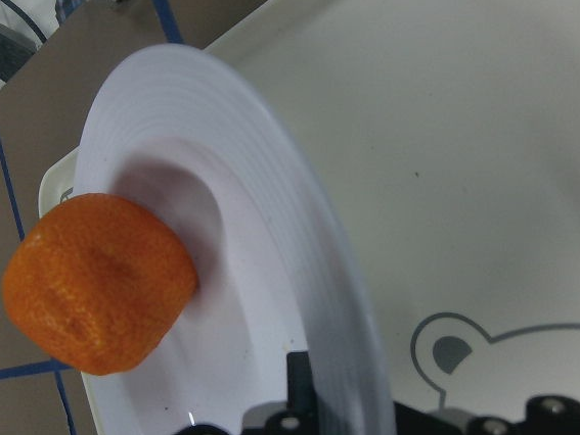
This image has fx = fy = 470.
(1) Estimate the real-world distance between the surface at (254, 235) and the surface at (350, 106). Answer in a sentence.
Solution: It's about 7.2 centimetres.
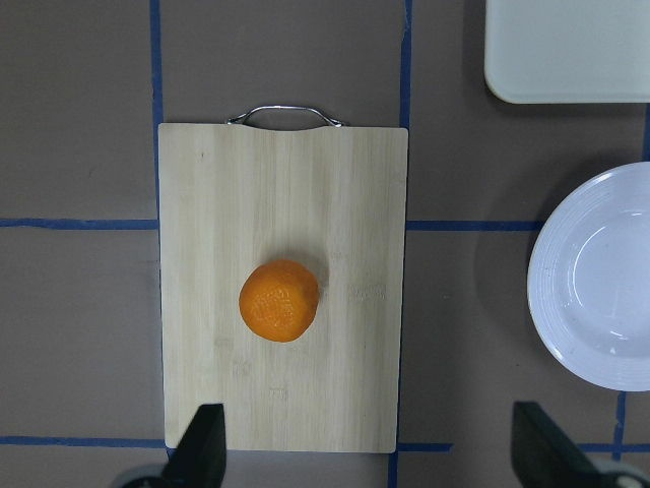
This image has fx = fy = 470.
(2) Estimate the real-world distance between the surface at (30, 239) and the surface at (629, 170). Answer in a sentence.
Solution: It's about 58.6 centimetres.
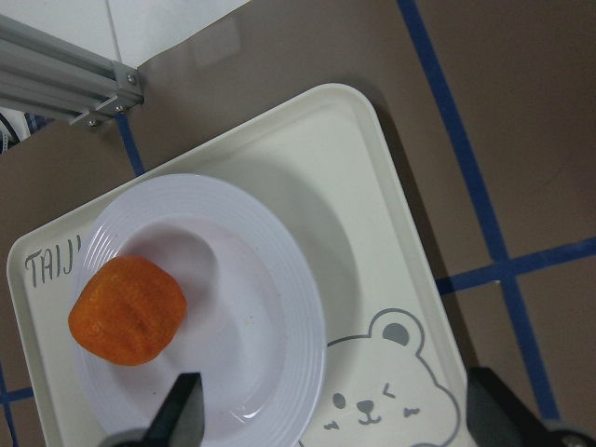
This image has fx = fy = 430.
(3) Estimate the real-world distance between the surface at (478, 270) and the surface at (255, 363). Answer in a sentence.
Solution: It's about 17.3 centimetres.
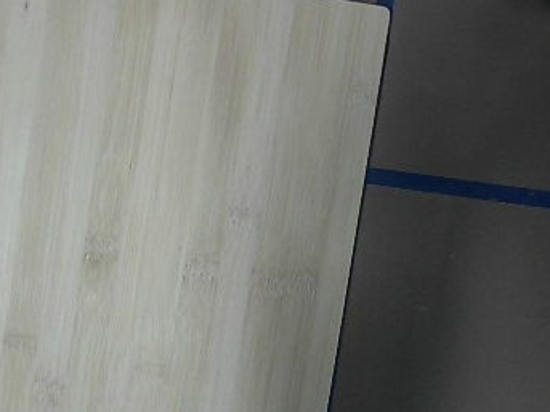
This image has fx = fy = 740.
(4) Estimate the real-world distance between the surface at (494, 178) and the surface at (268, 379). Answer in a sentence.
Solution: It's about 17.4 centimetres.
